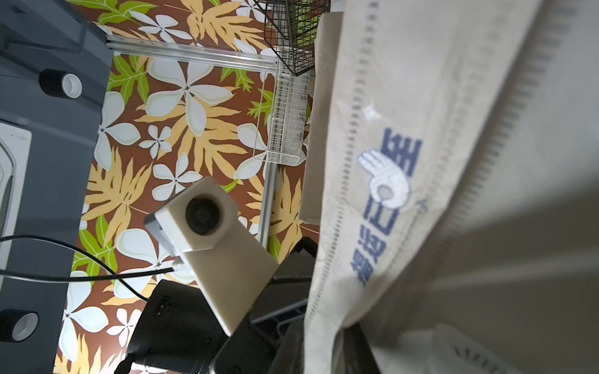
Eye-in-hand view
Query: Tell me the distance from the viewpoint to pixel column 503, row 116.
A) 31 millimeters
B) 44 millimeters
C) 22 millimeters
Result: B
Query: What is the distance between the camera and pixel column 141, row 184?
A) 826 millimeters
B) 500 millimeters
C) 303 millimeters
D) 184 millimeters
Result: A
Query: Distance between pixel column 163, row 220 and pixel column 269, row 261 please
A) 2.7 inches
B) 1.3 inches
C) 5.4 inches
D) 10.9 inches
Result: A
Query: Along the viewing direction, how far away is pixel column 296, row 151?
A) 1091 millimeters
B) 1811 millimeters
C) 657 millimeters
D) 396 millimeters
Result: C
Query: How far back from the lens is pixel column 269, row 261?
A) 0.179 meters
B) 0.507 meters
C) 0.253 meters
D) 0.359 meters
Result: A
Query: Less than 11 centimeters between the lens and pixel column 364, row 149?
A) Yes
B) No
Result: A
